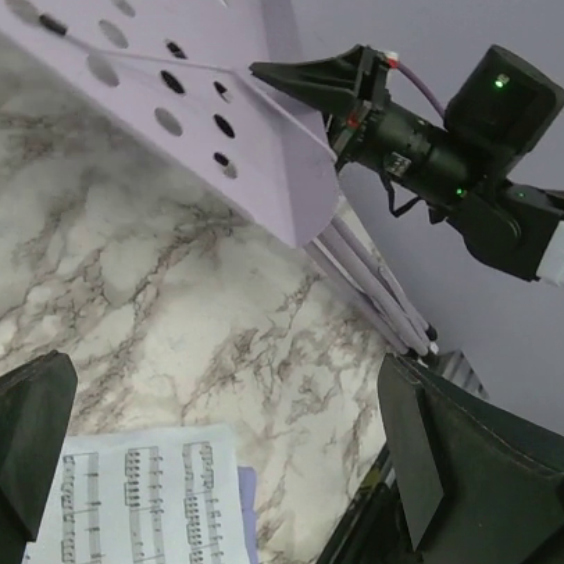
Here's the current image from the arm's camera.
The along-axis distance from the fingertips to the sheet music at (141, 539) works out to 4.3 cm.
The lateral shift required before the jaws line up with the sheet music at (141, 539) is 7.5 cm to the left.
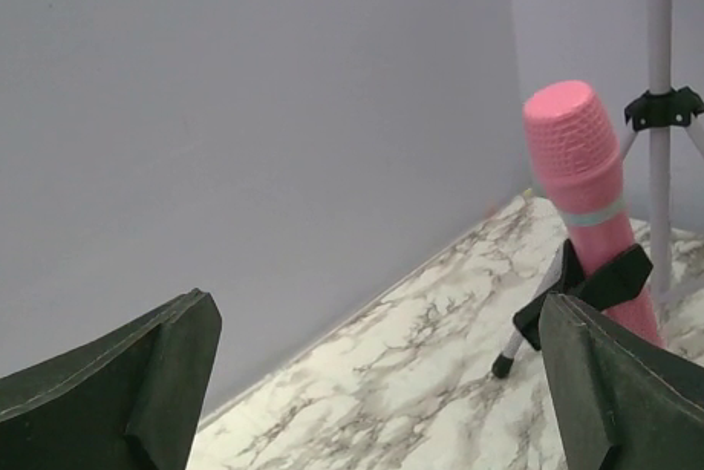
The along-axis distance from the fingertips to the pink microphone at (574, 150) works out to 15.4 cm.
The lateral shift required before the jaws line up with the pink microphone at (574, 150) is 9.6 cm to the right.
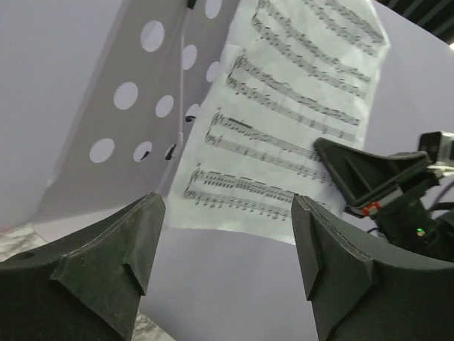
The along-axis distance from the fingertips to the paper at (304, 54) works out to 18.1 cm.
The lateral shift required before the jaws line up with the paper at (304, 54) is 7.0 cm to the right.
